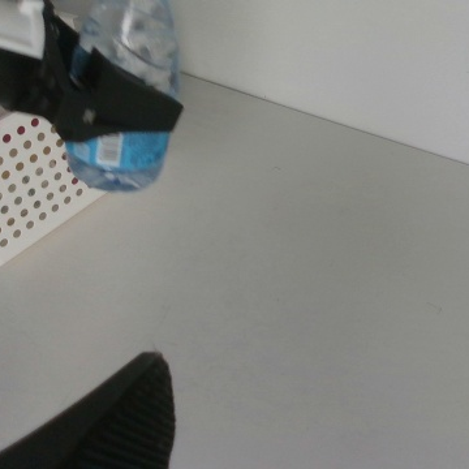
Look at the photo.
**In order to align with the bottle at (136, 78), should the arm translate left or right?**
left

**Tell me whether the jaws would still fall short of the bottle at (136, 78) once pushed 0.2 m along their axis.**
yes

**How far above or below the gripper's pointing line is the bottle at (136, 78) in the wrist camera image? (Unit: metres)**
up by 0.039 m

